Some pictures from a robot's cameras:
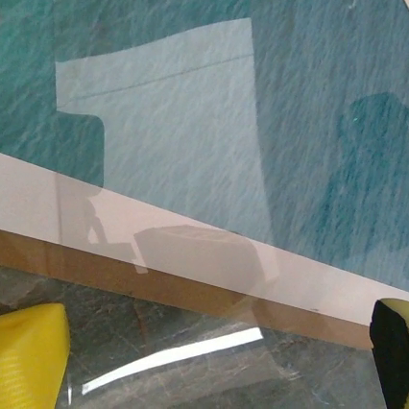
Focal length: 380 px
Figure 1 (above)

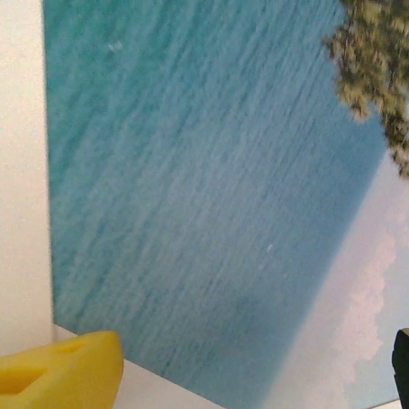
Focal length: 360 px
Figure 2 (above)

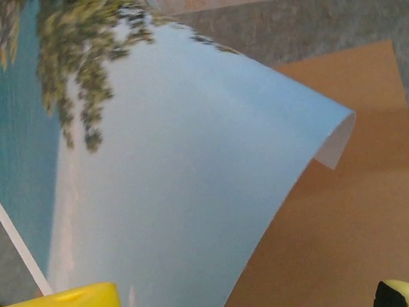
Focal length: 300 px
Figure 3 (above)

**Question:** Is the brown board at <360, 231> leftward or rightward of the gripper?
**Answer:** right

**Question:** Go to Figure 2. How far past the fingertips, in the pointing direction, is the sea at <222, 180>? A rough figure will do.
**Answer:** about 5 centimetres

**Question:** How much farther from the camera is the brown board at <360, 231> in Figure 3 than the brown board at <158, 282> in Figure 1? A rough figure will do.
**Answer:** 15 centimetres

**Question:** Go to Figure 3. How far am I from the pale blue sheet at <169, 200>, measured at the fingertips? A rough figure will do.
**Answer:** about 6 centimetres

